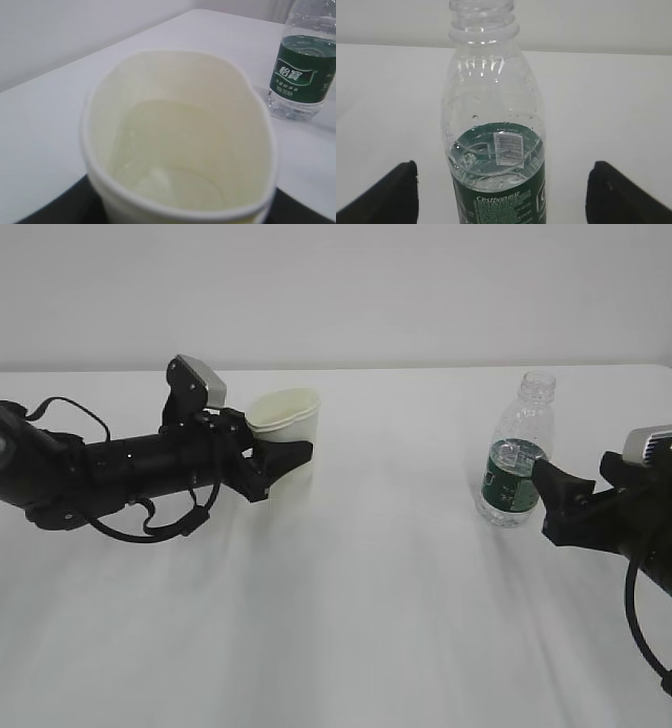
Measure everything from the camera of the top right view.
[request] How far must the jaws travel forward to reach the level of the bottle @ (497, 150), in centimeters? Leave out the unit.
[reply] 5.2
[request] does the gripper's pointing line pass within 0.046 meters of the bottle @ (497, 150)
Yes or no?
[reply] Yes.
